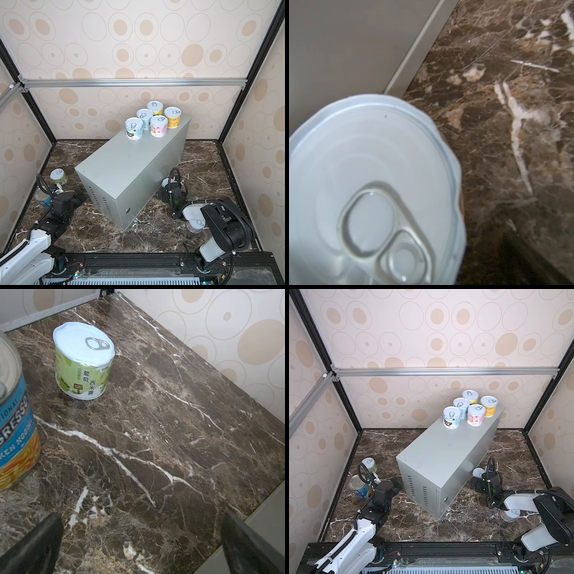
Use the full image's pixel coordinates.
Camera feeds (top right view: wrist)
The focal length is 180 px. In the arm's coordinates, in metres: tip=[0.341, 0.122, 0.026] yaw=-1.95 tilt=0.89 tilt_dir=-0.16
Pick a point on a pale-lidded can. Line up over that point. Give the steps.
Pale-lidded can: at (358, 202)
Going straight down, the gripper lands at: (408, 242)
Offset right in the picture: about -0.005 m
Offset up in the picture: about 0.016 m
Picture right, in the arm's axes = (cos(yaw), sin(yaw)) = (cos(-1.95), sin(-1.95)) = (-0.370, -0.929)
Picture up, in the arm's axes = (-sin(yaw), cos(yaw)) = (0.929, -0.370)
Move = offset right * picture right + offset up * picture up = -0.005 * (-0.370, -0.929) + 0.016 * (0.929, -0.370) = (0.017, -0.001) m
Target = tip + move = (0.341, 0.122) + (0.017, -0.001) = (0.358, 0.121) m
Distance to move = sqrt(0.017^2 + (-0.001)^2) = 0.017 m
Lined up before the move (within 0.02 m)? 0.017 < 0.02, so yes
